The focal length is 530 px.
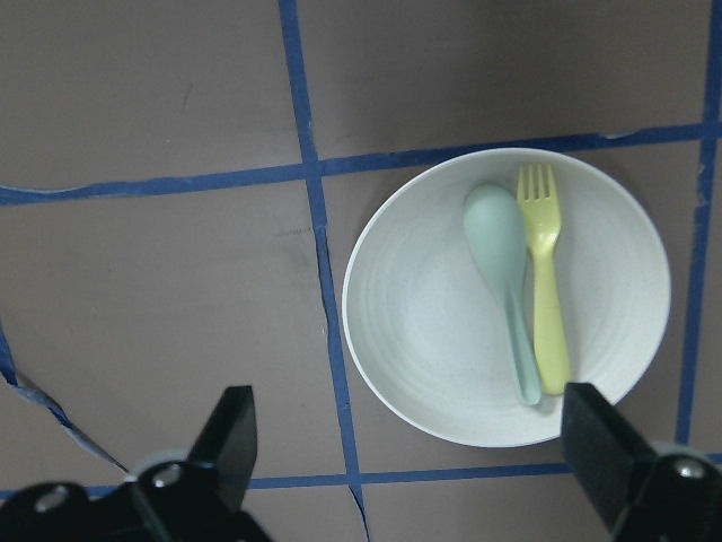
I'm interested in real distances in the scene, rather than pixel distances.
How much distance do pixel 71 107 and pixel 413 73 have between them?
0.20m

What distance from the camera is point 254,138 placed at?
1.025 ft

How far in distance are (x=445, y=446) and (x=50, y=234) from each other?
1.000 ft

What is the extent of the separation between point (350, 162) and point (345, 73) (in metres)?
0.05

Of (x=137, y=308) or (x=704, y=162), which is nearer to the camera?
(x=704, y=162)

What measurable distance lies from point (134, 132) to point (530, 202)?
0.24m

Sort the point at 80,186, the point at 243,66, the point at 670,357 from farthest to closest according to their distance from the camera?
the point at 670,357, the point at 80,186, the point at 243,66

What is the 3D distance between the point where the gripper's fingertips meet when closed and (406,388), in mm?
197

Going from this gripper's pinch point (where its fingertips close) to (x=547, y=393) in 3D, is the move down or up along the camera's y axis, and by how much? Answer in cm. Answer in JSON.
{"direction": "down", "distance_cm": 4.4}

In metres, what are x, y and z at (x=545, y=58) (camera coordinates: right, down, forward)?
(0.096, -0.116, 0.290)

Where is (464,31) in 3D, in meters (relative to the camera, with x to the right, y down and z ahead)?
(0.051, -0.130, 0.288)

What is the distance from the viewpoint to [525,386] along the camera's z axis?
351 mm

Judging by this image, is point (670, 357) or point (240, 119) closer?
point (240, 119)

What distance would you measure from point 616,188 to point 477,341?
0.13 meters

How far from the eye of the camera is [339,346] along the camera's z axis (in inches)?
14.13

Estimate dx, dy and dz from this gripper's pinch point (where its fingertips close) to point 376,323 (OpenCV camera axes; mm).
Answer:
(-8, -4, 179)

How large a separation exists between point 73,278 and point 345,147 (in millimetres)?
202

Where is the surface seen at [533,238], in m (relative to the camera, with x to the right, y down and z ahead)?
(0.097, -0.018, 0.316)

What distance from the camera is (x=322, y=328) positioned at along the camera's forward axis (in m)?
0.35

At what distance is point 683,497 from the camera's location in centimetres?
9.1

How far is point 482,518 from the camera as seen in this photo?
0.41 metres

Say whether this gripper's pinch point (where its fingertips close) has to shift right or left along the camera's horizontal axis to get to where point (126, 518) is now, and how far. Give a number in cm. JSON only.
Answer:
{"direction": "left", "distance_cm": 5.5}

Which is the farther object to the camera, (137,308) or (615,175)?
(137,308)

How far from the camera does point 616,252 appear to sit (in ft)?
1.07

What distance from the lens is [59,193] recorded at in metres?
0.33

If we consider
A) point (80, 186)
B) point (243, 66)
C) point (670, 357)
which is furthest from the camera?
point (670, 357)

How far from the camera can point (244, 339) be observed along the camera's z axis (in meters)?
0.36
